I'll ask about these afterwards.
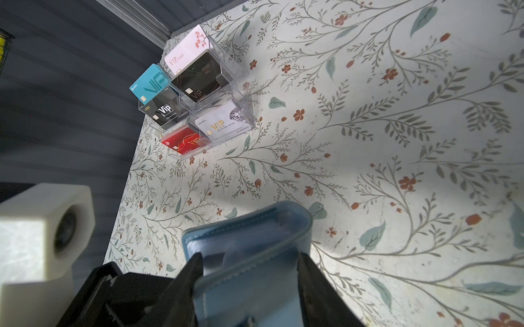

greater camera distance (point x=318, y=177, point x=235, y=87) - Point x=235, y=87
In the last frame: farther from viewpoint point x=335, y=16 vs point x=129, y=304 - Point x=335, y=16
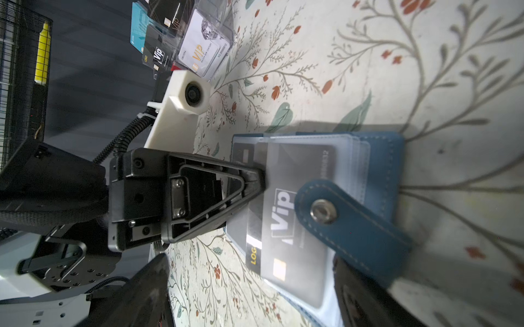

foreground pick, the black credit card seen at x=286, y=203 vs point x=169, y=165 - The black credit card seen at x=286, y=203
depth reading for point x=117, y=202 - 126 mm
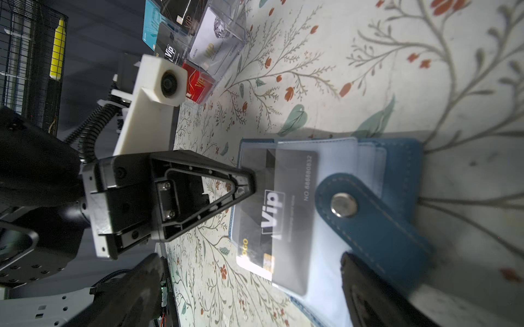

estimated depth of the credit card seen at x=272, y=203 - 128 mm
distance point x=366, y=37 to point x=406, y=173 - 78 mm
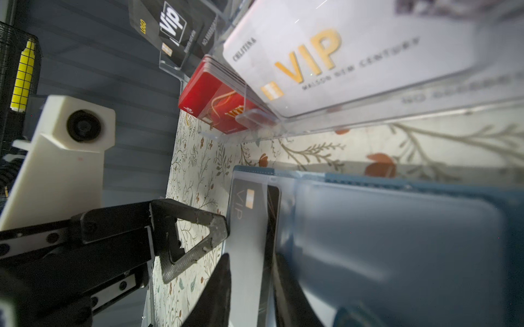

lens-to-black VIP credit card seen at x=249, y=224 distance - 119 mm
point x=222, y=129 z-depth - 181 mm
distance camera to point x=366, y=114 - 75 mm
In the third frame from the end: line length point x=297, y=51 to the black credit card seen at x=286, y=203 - 111 mm
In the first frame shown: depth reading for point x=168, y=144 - 367 mm
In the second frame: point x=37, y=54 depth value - 375 mm
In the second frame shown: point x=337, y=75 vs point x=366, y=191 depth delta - 35 mm
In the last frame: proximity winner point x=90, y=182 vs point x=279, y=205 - Point x=279, y=205
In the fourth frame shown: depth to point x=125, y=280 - 145 mm
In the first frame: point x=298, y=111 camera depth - 263 mm
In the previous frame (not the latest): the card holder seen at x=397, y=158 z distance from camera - 81 mm
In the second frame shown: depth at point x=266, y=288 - 147 mm
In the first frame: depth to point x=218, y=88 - 286 mm
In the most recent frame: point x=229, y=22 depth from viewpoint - 97 mm
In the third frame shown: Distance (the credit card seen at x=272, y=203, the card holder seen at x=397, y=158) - 75 mm
